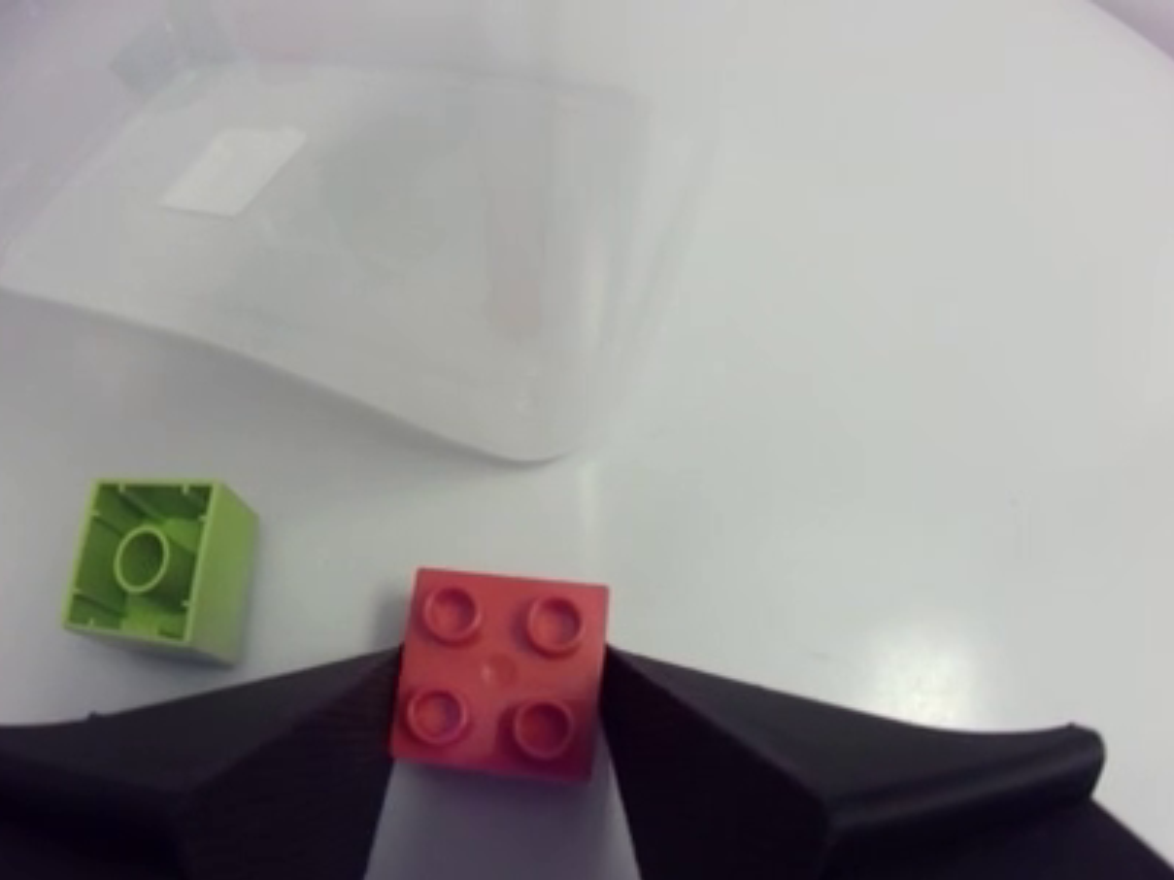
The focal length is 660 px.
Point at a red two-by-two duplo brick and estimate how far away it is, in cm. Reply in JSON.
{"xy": [502, 639], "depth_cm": 12.2}
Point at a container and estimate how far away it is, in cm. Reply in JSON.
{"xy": [359, 187], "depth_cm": 17.5}
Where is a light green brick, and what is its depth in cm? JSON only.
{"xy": [167, 537], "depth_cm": 11.1}
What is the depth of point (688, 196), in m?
0.16
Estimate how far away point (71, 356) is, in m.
0.16
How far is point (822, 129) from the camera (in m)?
0.17
